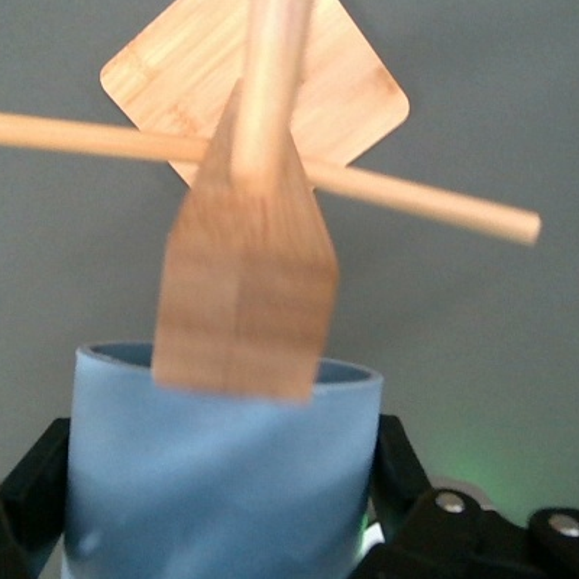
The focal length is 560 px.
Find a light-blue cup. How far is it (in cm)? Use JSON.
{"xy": [200, 492], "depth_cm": 11.0}
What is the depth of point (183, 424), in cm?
11.0
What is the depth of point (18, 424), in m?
0.499
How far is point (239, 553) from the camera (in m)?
0.112
